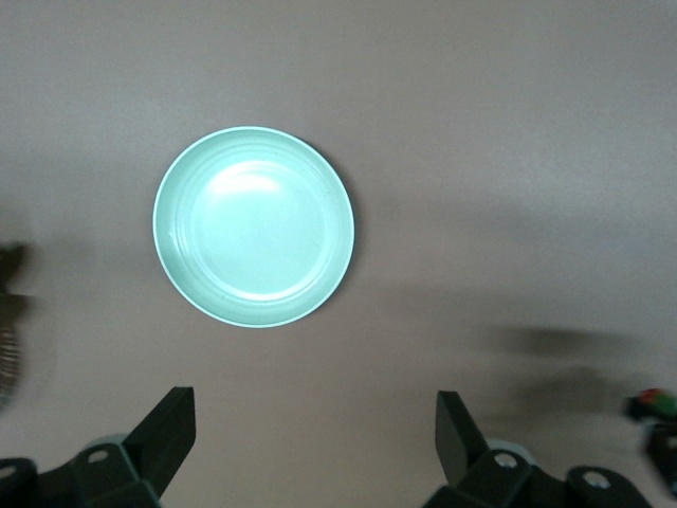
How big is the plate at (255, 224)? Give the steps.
True size ≈ 19.9 cm
Opposite edges: (153, 227), (353, 227)
Apparent size = 353 - 153 = 200 px
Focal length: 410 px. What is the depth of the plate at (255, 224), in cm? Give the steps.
Depth = focal length * true size / apparent size = 410 * 19.9 / 200 = 40.8 cm
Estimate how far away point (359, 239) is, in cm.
42.3
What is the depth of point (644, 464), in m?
0.466
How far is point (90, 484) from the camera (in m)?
0.093
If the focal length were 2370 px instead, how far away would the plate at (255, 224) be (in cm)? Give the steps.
Depth = focal length * true size / apparent size = 2370 * 19.9 / 200 = 235.8 cm
